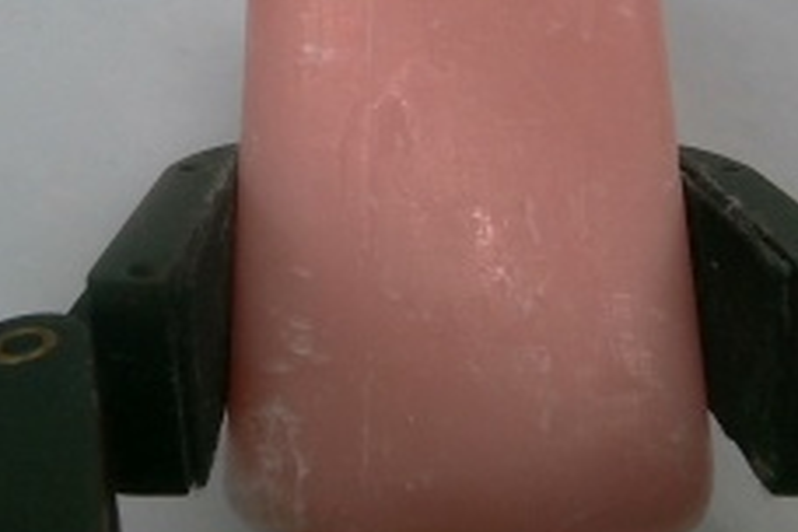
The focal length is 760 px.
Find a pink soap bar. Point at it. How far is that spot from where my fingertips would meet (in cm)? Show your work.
Where the fingertips would meet: pixel (450, 208), depth: about 11.2 cm
Pink soap bar: pixel (467, 411), depth: about 7.3 cm
Ahead = object depth - fingertip depth = 7.3 - 11.2 = -3.9 cm
Right of the fingertips: about -0.2 cm
Down from the fingertips: about 1.7 cm
Straight-line distance = sqrt(ahead^2 + right^2 + down^2) = sqrt((-3.9)^2 + (-0.2)^2 + 1.7^2) = 4.3 cm
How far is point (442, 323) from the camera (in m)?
0.074
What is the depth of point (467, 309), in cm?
7.4
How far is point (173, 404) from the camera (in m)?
0.065
